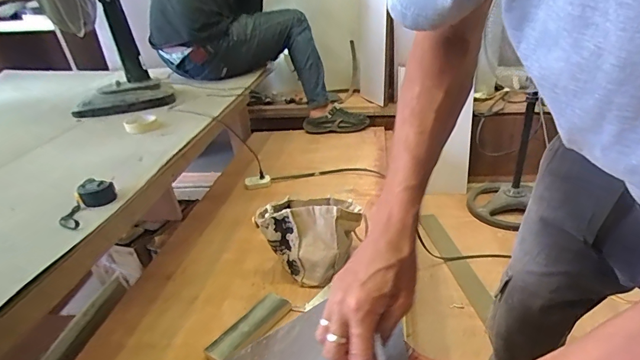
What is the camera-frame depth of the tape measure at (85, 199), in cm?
67.4
